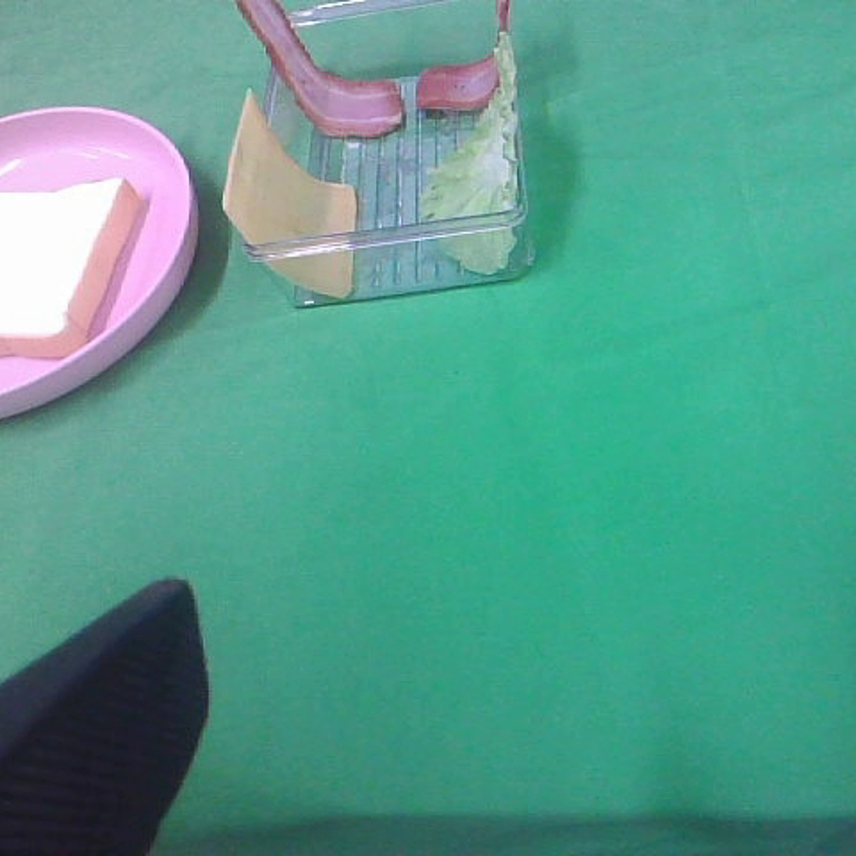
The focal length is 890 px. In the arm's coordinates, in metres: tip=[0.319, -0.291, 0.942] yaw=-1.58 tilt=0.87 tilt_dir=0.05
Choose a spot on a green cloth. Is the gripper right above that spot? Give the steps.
Green cloth: at (537, 544)
Where the gripper would land: (552, 788)
Offset right in the image ≈ -0.004 m
Offset up in the image ≈ 0.090 m
Image right, in the arm's axes = (cos(yaw), sin(yaw)) = (cos(-1.58), sin(-1.58)) = (-0.009, -1.000)
Image up, in the arm's axes = (-sin(yaw), cos(yaw)) = (1.000, -0.009)
Move = offset right × image right + offset up × image up = -0.004 × (-0.009, -1.000) + 0.090 × (1.000, -0.009) = (0.090, 0.003) m
New position = tip + move = (0.319, -0.291) + (0.090, 0.003) = (0.409, -0.288) m
Length of the move = √(0.090² + 0.003²) = 0.090 m
Lined up (within 0.02 m)? 0.090 ≥ 0.02, so no
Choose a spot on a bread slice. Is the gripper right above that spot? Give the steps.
Bread slice: at (38, 254)
Where the gripper would land: (552, 788)
Offset right in the image ≈ -0.253 m
Offset up in the image ≈ 0.251 m
Image right, in the arm's axes = (cos(yaw), sin(yaw)) = (cos(-1.58), sin(-1.58)) = (-0.009, -1.000)
Image up, in the arm's axes = (-sin(yaw), cos(yaw)) = (1.000, -0.009)
Move = offset right × image right + offset up × image up = -0.253 × (-0.009, -1.000) + 0.251 × (1.000, -0.009) = (0.253, 0.251) m
New position = tip + move = (0.319, -0.291) + (0.253, 0.251) = (0.572, -0.040) m
Length of the move = √(0.253² + 0.251²) = 0.356 m
Lined up (within 0.02 m)? 0.356 ≥ 0.02, so no
